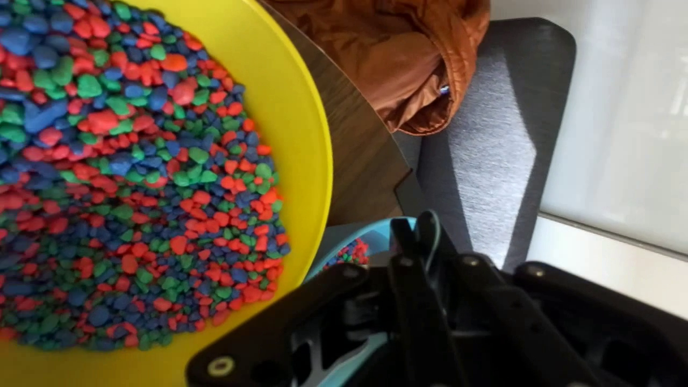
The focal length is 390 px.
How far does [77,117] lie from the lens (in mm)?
149

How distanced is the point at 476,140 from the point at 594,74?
0.522 metres

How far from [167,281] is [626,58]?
169.3 centimetres

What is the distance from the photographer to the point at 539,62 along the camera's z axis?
1.282m

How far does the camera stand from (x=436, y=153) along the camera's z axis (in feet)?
4.950

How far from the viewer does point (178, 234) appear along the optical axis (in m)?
0.194

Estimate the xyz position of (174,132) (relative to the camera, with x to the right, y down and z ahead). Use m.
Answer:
(-0.078, -0.029, 0.179)

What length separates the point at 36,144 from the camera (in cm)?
14.5

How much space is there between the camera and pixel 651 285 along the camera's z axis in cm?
152.9

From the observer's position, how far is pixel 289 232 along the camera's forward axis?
0.214 meters

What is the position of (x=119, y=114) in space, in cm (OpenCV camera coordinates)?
(-9.0, -3.2, 15.6)

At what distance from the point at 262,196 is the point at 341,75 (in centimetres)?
11.0

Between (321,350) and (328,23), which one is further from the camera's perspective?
(328,23)

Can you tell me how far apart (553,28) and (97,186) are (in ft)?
4.671

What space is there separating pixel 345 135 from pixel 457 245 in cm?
133.2

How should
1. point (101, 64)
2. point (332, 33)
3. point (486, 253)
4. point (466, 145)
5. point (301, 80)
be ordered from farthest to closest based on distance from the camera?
point (486, 253), point (466, 145), point (332, 33), point (301, 80), point (101, 64)

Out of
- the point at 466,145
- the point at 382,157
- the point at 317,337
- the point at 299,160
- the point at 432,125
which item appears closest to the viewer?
the point at 317,337

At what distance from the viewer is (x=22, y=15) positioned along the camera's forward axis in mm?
127

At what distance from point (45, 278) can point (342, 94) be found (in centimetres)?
19.1

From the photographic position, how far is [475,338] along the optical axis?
0.095 metres

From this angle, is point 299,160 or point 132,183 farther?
point 299,160

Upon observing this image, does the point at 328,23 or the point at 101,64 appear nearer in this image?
the point at 101,64

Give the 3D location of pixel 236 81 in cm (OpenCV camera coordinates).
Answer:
(-5.2, -5.4, 18.8)
